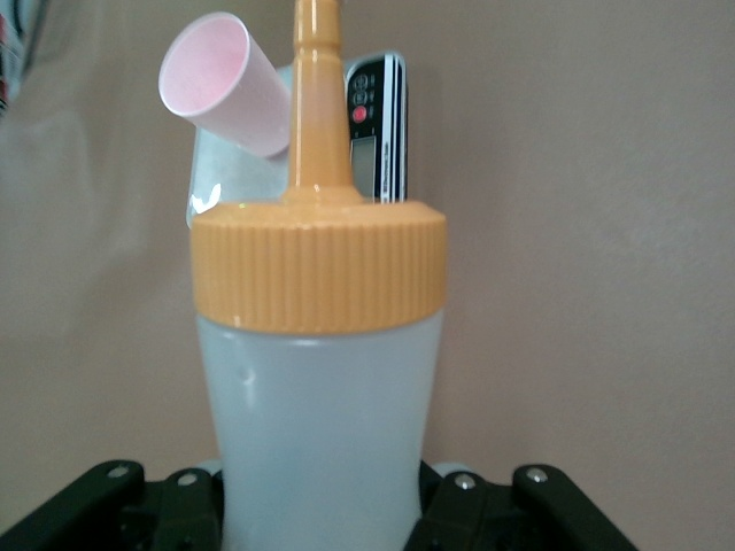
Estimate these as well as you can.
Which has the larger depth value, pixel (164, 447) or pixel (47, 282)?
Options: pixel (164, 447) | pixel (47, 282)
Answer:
pixel (47, 282)
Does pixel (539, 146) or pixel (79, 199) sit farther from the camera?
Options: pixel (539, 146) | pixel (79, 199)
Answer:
pixel (79, 199)
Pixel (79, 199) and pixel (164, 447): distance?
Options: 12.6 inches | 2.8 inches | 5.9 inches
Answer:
12.6 inches
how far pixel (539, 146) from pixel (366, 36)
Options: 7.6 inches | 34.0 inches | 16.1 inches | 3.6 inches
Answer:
7.6 inches
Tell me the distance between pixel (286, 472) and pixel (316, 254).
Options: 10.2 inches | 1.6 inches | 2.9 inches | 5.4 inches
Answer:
1.6 inches
